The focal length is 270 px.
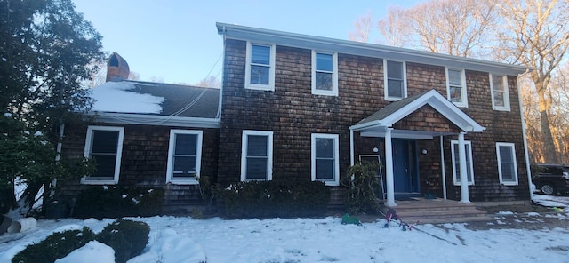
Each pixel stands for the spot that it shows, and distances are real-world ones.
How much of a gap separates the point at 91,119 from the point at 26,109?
1.32 metres

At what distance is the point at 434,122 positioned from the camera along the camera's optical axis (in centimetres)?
811

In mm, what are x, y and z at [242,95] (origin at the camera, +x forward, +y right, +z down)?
(8266, -1271, -1083)

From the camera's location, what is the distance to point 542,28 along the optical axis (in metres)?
17.9

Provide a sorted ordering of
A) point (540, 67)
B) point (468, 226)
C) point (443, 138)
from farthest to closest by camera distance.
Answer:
point (540, 67), point (443, 138), point (468, 226)

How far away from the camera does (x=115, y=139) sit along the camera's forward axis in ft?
25.6

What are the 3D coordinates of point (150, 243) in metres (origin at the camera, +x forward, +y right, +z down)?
(4.62, -2.25, 1.89)

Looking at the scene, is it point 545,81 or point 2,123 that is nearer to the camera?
point 2,123

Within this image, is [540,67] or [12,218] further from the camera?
[540,67]

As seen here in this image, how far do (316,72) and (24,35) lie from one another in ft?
24.8

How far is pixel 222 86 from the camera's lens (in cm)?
821

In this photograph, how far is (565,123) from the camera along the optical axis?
1017 inches

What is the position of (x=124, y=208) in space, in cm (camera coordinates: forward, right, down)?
(694, -403, 194)

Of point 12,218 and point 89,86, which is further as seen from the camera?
point 89,86

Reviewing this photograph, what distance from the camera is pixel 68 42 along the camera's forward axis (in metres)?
6.98

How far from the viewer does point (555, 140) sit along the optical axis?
26141mm

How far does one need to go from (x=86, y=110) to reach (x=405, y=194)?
9.91 meters

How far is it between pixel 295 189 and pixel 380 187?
2622 millimetres

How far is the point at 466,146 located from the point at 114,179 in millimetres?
11524

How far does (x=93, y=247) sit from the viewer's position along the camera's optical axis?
10.6 feet

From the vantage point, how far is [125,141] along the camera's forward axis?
778 cm

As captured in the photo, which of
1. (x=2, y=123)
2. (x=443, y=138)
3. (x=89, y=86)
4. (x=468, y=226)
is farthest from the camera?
(x=443, y=138)

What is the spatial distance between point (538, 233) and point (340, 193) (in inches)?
179
